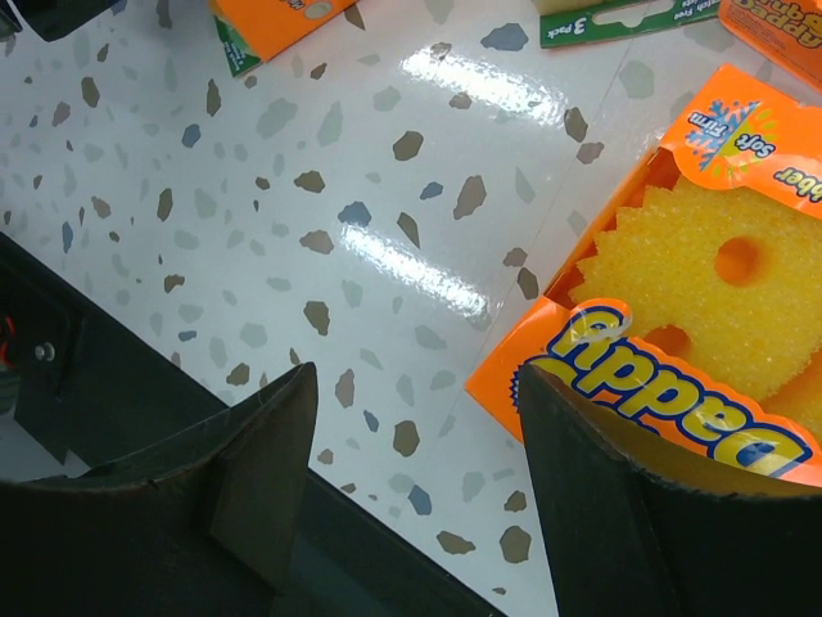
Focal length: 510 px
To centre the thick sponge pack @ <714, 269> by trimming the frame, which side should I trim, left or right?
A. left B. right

A. left

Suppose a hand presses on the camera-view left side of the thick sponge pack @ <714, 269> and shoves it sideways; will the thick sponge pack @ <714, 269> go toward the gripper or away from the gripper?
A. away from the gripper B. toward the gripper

A. away from the gripper

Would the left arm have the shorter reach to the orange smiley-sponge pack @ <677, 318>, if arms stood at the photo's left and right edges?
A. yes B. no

B. no

